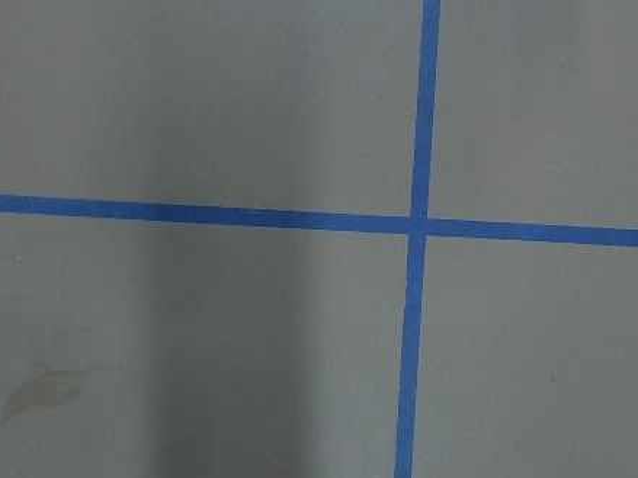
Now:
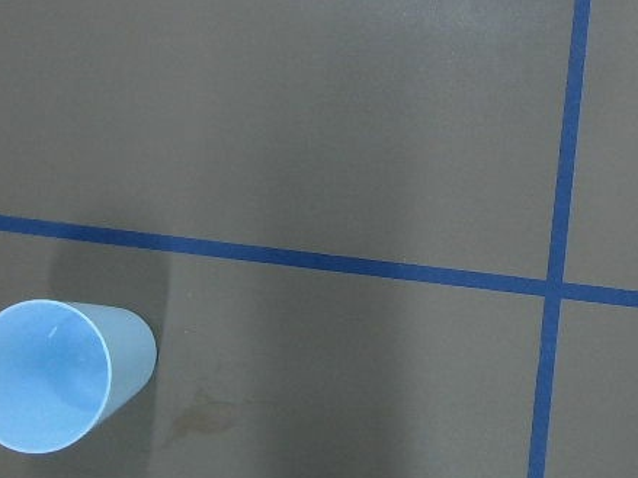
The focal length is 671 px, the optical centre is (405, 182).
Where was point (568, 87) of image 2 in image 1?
[426, 10]
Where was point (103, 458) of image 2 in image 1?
out of view
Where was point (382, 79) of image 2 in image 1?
[222, 7]
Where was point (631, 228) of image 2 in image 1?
[497, 158]
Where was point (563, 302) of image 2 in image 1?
[427, 239]
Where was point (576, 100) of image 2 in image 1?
[434, 24]
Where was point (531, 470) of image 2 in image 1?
[402, 416]
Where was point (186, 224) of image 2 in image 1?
[9, 179]
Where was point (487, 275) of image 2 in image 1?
[347, 216]
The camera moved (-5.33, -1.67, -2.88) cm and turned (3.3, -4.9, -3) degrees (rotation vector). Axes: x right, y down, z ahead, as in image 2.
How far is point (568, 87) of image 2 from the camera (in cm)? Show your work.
In image 1: (426, 10)
Lens distortion: small
Corrected for the turn = (426, 10) rotated by (-3.3, 4.9, 3) degrees = (491, 52)
Disparity in x = 491 - 568 = -77 px
Pixels from centre = 491 - 405 = 86 px
Depth = (focal length × move right - pixels from centre × move ahead) / disparity = (671 × (-5.33) - 86 × (-2.88)) / (-77) = (-3576.43 - (-247.68)) / (-77) = -3328.75 / (-77) = 43.2 cm
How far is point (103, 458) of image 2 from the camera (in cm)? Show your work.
In image 1: out of view, so can't triangulate
Depth ≈ 41.8 cm
